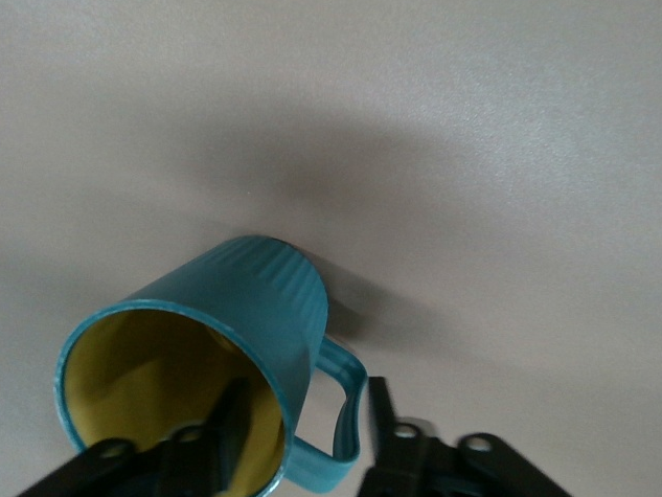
[request] Can you tell if the cup @ 236,299 is closer to the camera than the handle @ 347,410? Return a boolean.
[reply] true
[request] Calculate the distance from the cup @ 236,299 to the handle @ 347,410. Answer in a sentence.
[reply] I get 7.9 centimetres.
[request] From this vantage point, how far off is point 164,112? Tell me briefly.
[reply] Looks like 20.7 centimetres.
[request] What's the distance from my viewpoint to point 323,471? Tell me briefly.
[reply] 14.7 centimetres from the camera.
[request] is the camera less than 10 centimetres away from point 56,443
Return a boolean.
[reply] false
[request] Would you say point 606,335 sits under 40 centimetres away from the camera? Return a boolean.
[reply] true
